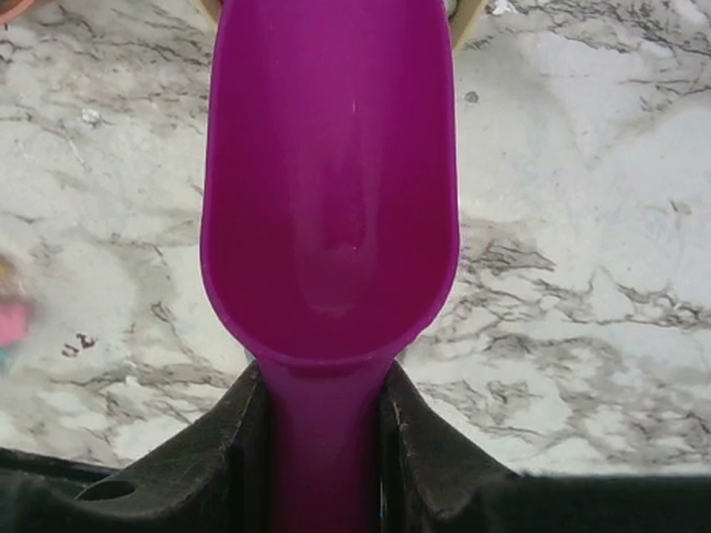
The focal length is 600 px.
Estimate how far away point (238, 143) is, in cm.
14.3
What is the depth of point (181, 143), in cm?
26.6
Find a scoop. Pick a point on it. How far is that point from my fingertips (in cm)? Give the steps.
Where the fingertips would meet: pixel (334, 373), depth ≈ 14.9 cm
Scoop: pixel (330, 248), depth ≈ 14.3 cm
Forward = object depth - fingertip depth = 14.3 - 14.9 = -0.6 cm
Right of the fingertips ≈ -0.1 cm
Down from the fingertips ≈ -3.0 cm
Straight-line distance = sqrt(forward^2 + right^2 + down^2) = sqrt((-0.6)^2 + (-0.1)^2 + (-3.0)^2) = 3.1 cm
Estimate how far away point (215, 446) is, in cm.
9.3
